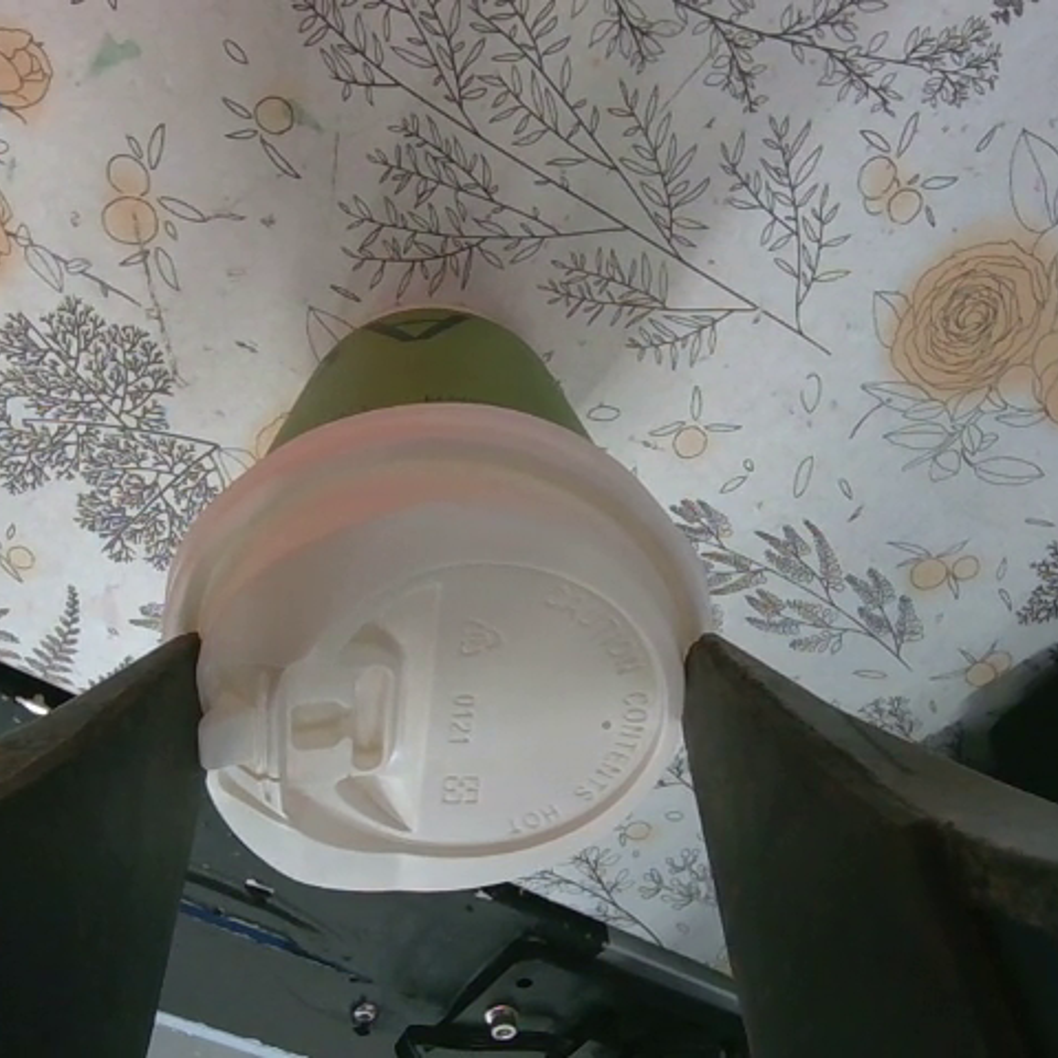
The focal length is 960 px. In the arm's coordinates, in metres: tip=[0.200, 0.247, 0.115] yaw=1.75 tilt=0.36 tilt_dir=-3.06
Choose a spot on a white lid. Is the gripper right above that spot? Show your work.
White lid: pixel (439, 594)
Where the gripper would land: (447, 657)
Offset right in the picture ≈ -0.002 m
Offset up in the picture ≈ 0.020 m
Picture right, in the arm's axes = (cos(yaw), sin(yaw)) = (cos(1.75), sin(1.75)) = (-0.178, 0.984)
Picture up, in the arm's axes = (-sin(yaw), cos(yaw)) = (-0.984, -0.178)
Move = offset right × picture right + offset up × picture up = -0.002 × (-0.178, 0.984) + 0.020 × (-0.984, -0.178) = (-0.019, -0.006) m
New position = tip + move = (0.200, 0.247) + (-0.019, -0.006) = (0.181, 0.241) m
Length of the move = √((-0.019)² + (-0.006)²) = 0.01992 m
Lined up (within 0.02 m)? 0.01992 < 0.02, so yes
